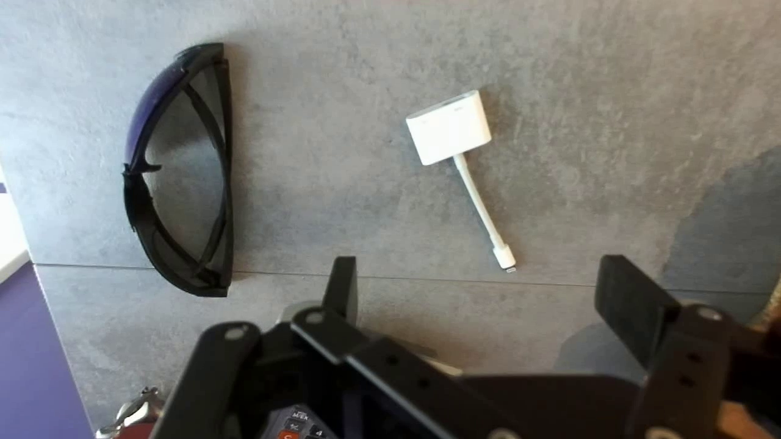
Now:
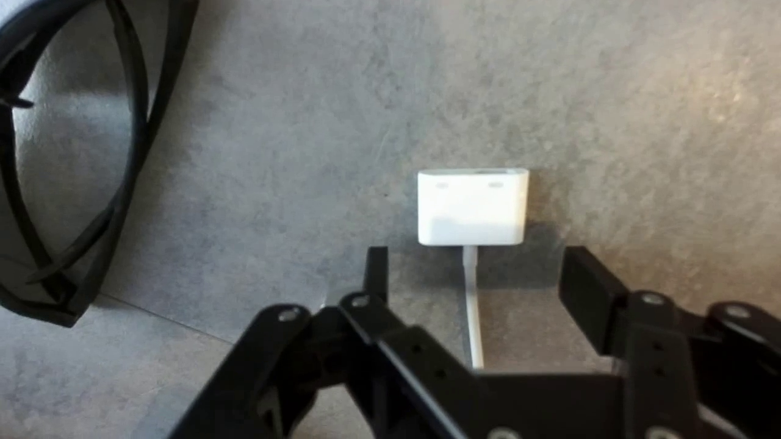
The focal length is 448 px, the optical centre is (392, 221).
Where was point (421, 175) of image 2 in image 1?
[408, 120]
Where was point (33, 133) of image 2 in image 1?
[157, 184]
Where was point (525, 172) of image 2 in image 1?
[475, 92]
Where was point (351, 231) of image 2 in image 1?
[376, 173]
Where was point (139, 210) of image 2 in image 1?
[237, 208]
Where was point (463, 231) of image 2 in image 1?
[448, 147]
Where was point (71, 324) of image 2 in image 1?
[225, 295]
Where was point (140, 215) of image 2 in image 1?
[239, 212]
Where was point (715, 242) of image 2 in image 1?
[627, 89]
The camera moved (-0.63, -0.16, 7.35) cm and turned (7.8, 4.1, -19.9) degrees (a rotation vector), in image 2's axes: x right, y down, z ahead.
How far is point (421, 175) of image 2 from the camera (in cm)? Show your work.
Same point in image 1: (408, 120)
Lens distortion: small
Without the rotation = (408, 120) rotated by (-7.8, -4.1, 19.9) degrees = (399, 187)
Parallax in x = 399 − 421 = -22 px
Pixels from centre = 399 − 392 = 7 px
Depth = (focal length × move right − pixels from centre × move ahead) / parallax = (448 × (-0.63) − 7 × 7.35) / (-22) = (-282.24 − 51.45) / (-22) = -333.69 / (-22) = 15.2 cm
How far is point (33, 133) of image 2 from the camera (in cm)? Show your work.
Same point in image 1: (157, 184)
Lens distortion: small
Without the rotation = (157, 184) rotated by (-7.8, -4.1, 19.9) degrees = (136, 158)
Parallax in x = 136 − 33 = 103 px
Pixels from centre = 136 − 392 = -256 px
Depth = (focal length × move right − pixels from centre × move ahead) / parallax = (448 × (-0.63) − (-256) × 7.35) / 103 = (-282.24 − (-1881.6)) / 103 = 1599.36 / 103 = 15.5 cm
